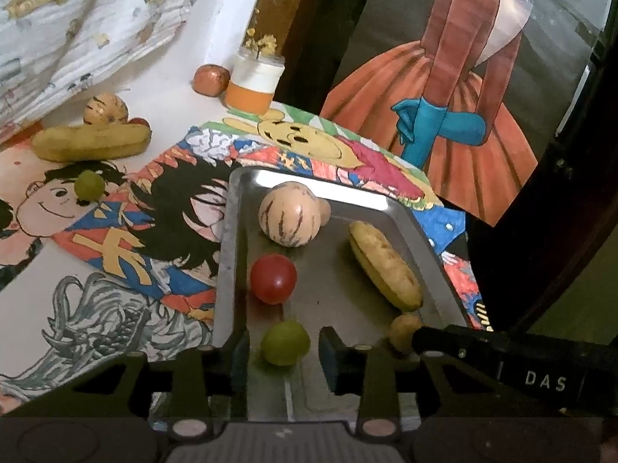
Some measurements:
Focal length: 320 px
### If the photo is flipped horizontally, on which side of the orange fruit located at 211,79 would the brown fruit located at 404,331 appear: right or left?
left

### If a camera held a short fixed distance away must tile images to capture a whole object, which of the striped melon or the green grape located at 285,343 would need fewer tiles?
the green grape

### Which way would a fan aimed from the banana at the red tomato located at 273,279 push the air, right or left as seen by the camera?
left

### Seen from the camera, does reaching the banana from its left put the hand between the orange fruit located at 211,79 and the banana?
yes

